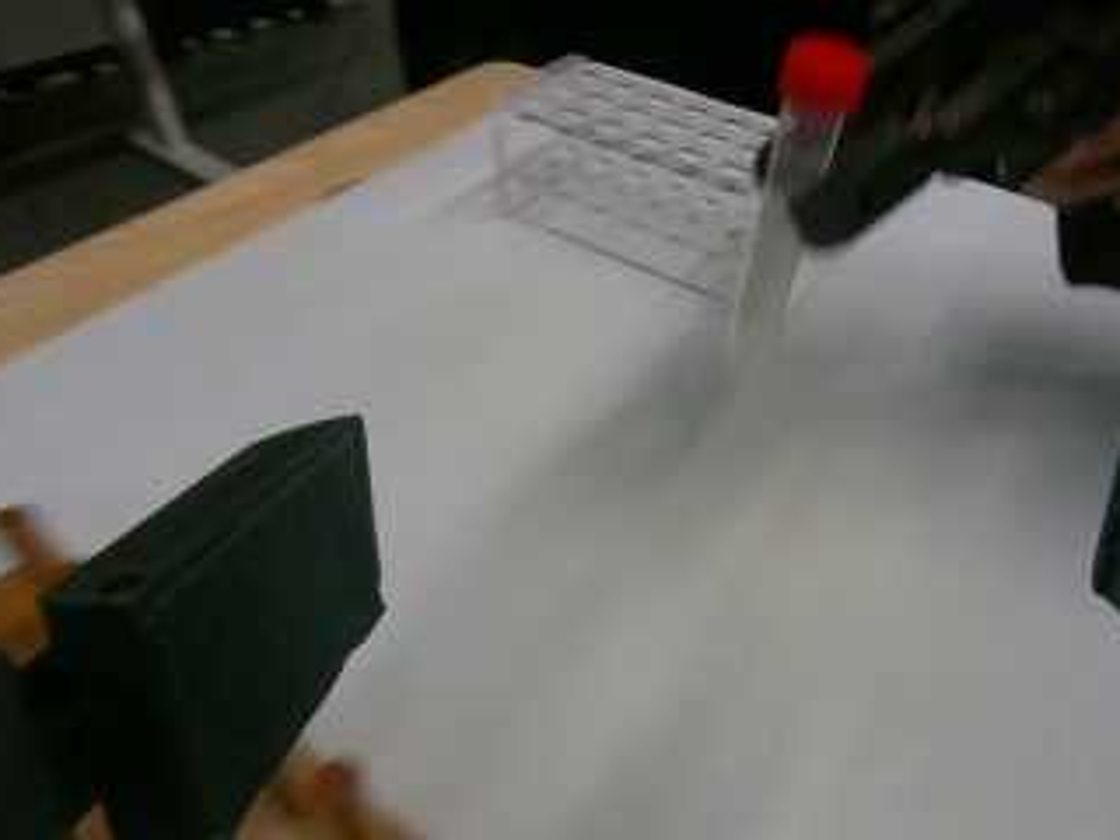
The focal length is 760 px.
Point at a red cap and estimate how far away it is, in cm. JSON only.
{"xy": [827, 61], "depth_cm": 19.1}
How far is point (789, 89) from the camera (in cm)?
19.7
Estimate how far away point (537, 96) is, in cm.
41.5
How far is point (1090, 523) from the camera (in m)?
0.32
